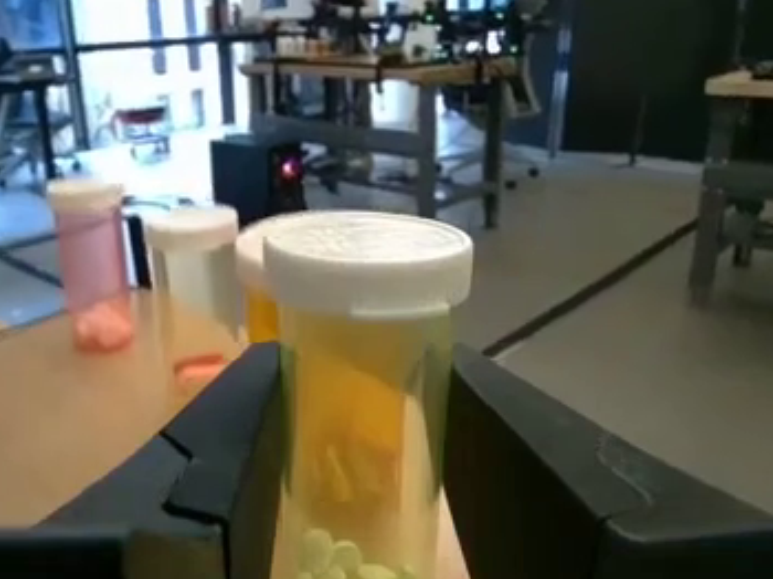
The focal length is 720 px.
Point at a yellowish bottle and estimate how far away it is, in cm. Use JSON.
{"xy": [367, 270], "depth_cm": 8.9}
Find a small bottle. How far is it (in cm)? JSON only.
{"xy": [191, 233], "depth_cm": 19.6}
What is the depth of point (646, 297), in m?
2.666
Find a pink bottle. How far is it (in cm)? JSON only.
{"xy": [82, 199], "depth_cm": 24.5}
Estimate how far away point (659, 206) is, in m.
3.696
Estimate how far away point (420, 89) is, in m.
2.974
